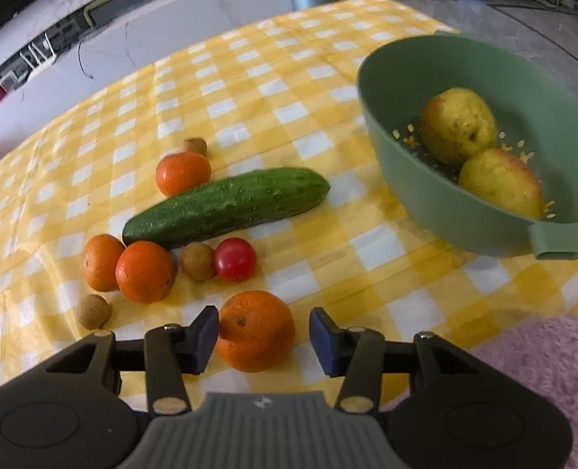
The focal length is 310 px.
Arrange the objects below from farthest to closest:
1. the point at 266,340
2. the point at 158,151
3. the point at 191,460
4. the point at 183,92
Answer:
the point at 183,92, the point at 158,151, the point at 266,340, the point at 191,460

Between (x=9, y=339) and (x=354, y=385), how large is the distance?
0.329 meters

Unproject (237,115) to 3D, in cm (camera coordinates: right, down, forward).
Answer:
(-5.2, -12.3, 31.0)

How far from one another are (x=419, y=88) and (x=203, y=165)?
0.188 m

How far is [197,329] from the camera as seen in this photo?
0.338 ft

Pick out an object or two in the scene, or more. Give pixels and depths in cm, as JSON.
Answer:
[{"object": "orange", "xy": [255, 329], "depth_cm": 13.6}]

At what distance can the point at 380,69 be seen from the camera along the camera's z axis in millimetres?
204

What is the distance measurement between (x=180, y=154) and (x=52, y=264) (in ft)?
0.548

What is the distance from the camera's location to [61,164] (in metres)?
0.337

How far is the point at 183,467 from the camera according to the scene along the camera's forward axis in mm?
38

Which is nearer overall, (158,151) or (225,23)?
(158,151)

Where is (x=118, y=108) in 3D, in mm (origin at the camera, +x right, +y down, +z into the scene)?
(-237, -180, 380)

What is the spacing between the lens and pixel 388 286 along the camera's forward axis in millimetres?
191

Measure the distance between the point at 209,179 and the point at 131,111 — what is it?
0.738 feet

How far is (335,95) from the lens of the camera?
0.991 ft

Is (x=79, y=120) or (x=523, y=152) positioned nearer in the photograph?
(x=523, y=152)

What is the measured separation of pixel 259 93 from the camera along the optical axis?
326 mm

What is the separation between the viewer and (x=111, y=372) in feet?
0.228
